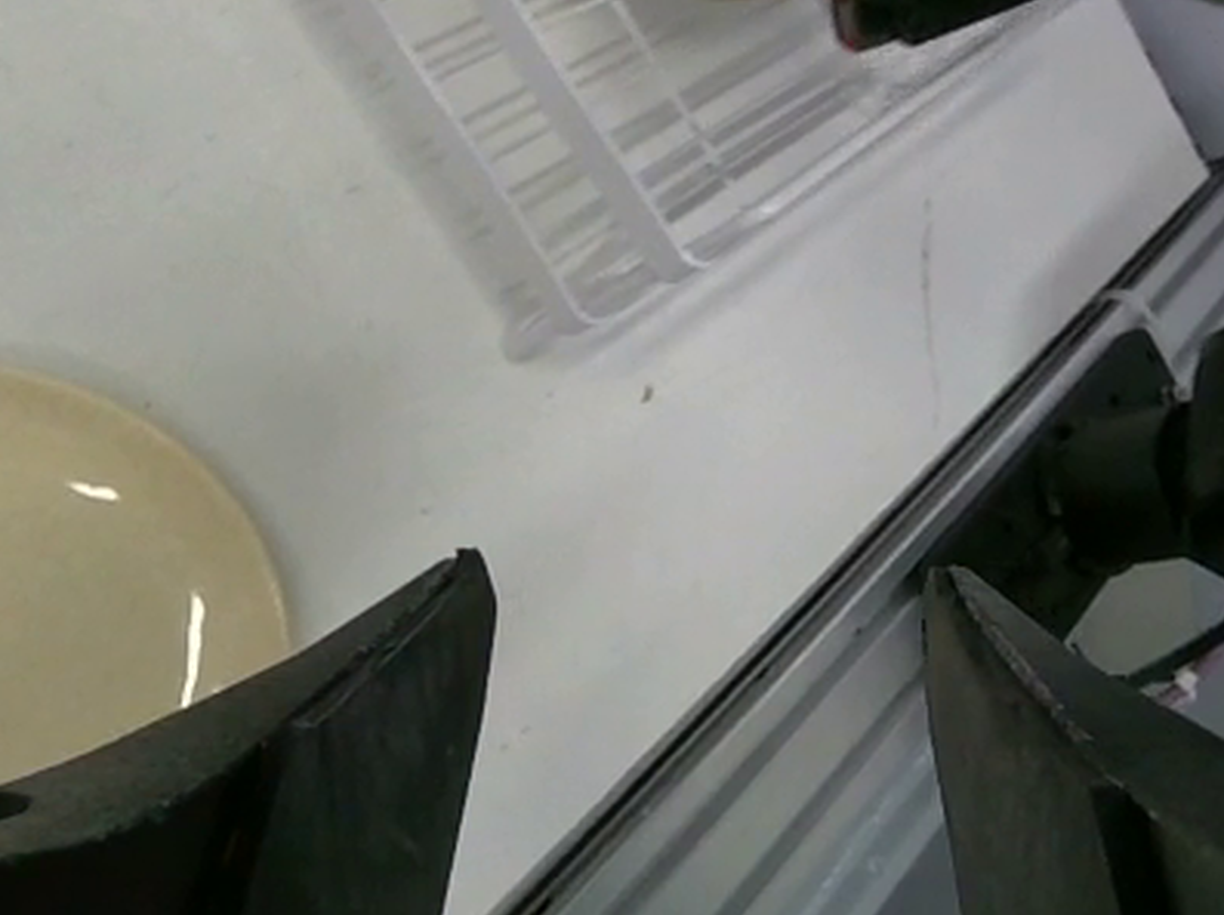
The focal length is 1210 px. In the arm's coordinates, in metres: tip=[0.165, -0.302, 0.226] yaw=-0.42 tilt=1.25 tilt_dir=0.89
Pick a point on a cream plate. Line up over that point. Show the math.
Cream plate: pixel (10, 574)
Going straight down, the gripper lands at: (230, 681)
Gap right in the image ≈ -0.054 m
Gap up in the image ≈ 0.022 m
Image right, in the arm's axes = (cos(yaw), sin(yaw)) = (cos(-0.42), sin(-0.42)) = (0.913, -0.408)
Image up, in the arm's axes = (-sin(yaw), cos(yaw)) = (0.408, 0.913)
Move = gap right * image right + gap up * image up = -0.054 * (0.913, -0.408) + 0.022 * (0.408, 0.913) = (-0.040, 0.042) m
Target = tip + move = (0.165, -0.302) + (-0.040, 0.042) = (0.125, -0.260) m
Distance to move = sqrt((-0.040)^2 + 0.042^2) = 0.058 m
Lined up already (within 0.02 m)? 0.058 >= 0.02, so no
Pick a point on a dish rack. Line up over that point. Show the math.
Dish rack: pixel (655, 140)
Going straight down, the gripper lands at: (230, 681)
Gap right in the image ≈ 0.121 m
Gap up in the image ≈ 0.199 m
Image right, in the arm's axes = (cos(yaw), sin(yaw)) = (cos(-0.42), sin(-0.42)) = (0.913, -0.408)
Image up, in the arm's axes = (-sin(yaw), cos(yaw)) = (0.408, 0.913)
Move = gap right * image right + gap up * image up = 0.121 * (0.913, -0.408) + 0.199 * (0.408, 0.913) = (0.192, 0.132) m
Target = tip + move = (0.165, -0.302) + (0.192, 0.132) = (0.357, -0.170) m
Distance to move = sqrt(0.192^2 + 0.132^2) = 0.233 m
Lined up already (within 0.02 m)? 0.233 >= 0.02, so no
